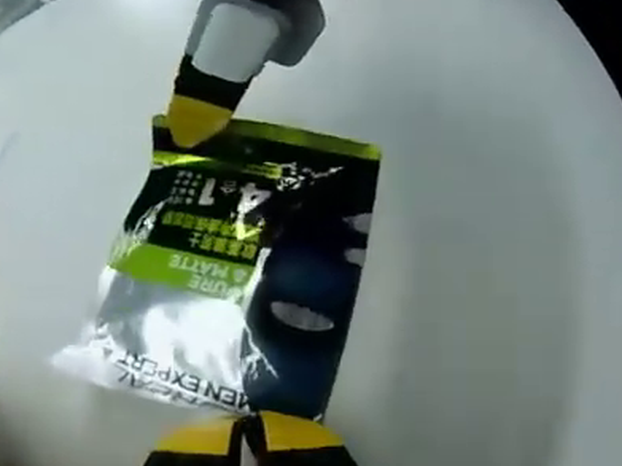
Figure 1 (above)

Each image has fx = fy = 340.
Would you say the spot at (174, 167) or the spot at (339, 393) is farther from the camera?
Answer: The spot at (174, 167)
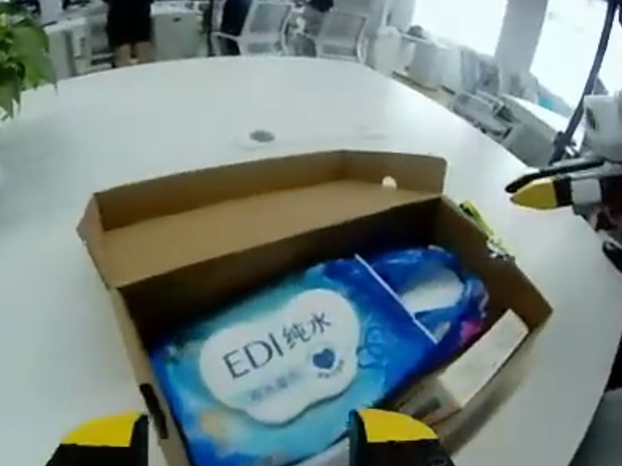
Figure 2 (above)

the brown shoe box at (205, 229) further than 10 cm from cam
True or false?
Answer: True
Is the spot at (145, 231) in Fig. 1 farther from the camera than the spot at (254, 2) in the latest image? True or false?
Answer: False
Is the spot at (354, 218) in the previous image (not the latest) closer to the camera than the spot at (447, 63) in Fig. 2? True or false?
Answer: True
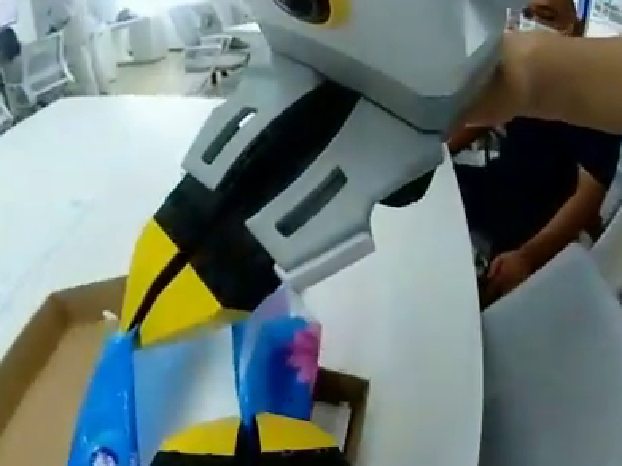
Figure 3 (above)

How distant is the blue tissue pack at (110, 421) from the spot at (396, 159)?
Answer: ~14 cm
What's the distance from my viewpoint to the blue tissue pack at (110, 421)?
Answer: ~10 cm
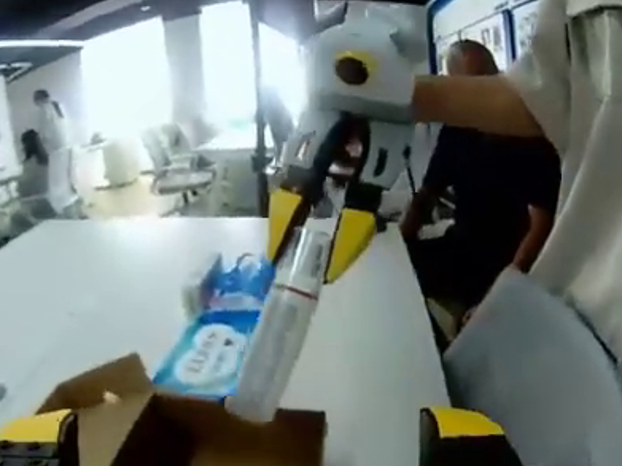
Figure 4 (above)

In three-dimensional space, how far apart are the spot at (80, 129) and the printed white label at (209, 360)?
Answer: ~562 cm
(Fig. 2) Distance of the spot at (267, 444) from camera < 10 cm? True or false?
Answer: False
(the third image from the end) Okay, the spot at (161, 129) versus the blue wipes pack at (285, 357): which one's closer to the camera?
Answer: The blue wipes pack at (285, 357)
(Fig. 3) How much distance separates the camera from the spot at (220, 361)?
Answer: ~11 cm
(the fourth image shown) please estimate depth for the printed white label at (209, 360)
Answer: ~35 cm
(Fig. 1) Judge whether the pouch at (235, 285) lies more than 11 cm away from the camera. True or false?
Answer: True
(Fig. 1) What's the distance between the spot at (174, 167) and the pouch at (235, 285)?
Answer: ~8 cm
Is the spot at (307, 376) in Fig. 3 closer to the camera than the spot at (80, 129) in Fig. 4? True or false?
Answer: True
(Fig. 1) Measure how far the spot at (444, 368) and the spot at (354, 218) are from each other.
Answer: ~8 cm
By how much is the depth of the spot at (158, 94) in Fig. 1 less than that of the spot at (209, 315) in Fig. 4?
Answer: 23 cm
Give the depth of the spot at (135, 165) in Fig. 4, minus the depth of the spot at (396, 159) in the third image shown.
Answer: 420 cm
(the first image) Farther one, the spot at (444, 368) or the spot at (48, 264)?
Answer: The spot at (48, 264)
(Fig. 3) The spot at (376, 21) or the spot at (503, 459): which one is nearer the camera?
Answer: The spot at (376, 21)
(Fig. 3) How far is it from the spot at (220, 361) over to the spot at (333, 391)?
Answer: ~13 cm
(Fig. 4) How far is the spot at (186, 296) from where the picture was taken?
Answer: ~47 cm
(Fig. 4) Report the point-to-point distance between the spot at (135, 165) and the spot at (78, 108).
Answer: ~161 cm
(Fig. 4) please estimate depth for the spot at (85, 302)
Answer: ~50 cm
